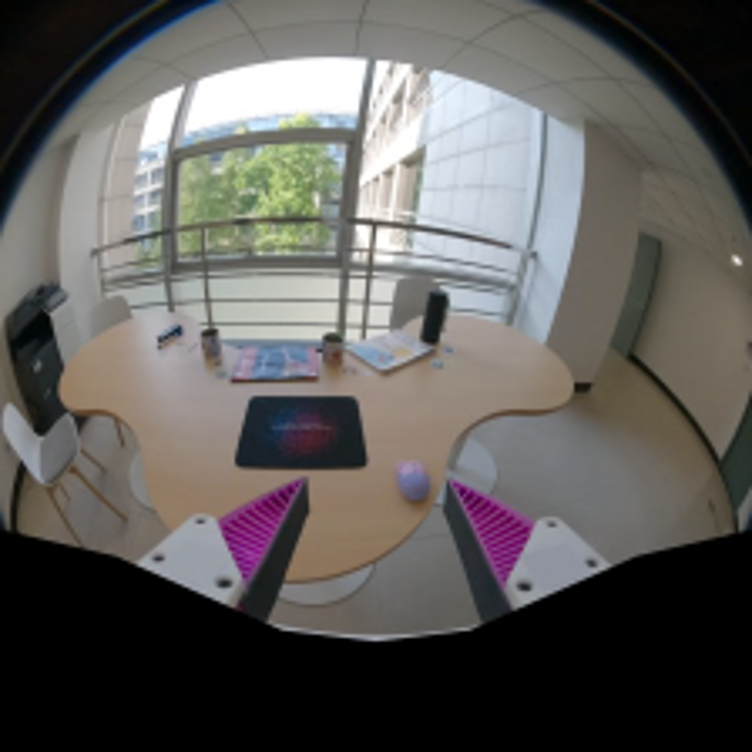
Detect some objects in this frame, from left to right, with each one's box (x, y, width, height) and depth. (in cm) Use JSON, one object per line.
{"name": "cup", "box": [201, 326, 21, 33], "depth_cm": 91.2}
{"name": "magazine", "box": [232, 346, 87, 37], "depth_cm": 91.4}
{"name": "black mouse pad", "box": [235, 396, 131, 74], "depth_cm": 67.9}
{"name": "cup", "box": [322, 332, 20, 31], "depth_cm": 92.6}
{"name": "magazine", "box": [346, 329, 87, 44], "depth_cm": 109.4}
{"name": "white chair", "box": [389, 275, 108, 219], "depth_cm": 165.5}
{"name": "purple computer mouse", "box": [396, 460, 34, 40], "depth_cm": 57.3}
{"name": "black cylindrical bottle", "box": [420, 289, 30, 57], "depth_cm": 109.0}

